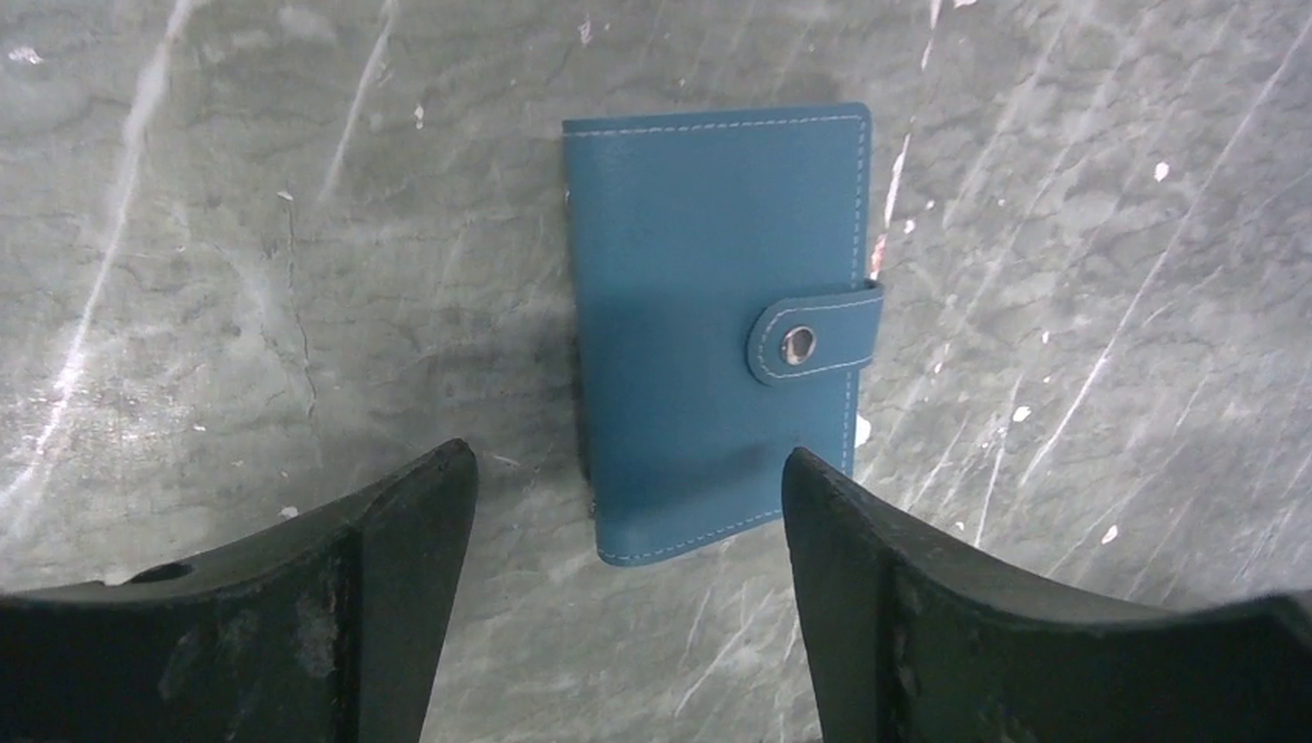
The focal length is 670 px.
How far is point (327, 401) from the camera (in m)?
0.142
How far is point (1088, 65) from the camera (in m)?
0.198
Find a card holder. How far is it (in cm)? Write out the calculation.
Pixel: (726, 297)
Opposite edges: (715, 111), (745, 530)
Apparent size = √((745 - 715)² + (530 - 111)²) = 420 px
Real size ≈ 10.2 cm
Distance from the camera = focal length · real size / apparent size = 670 · 10.2 / 420 = 16.3 cm
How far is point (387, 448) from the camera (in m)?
0.151
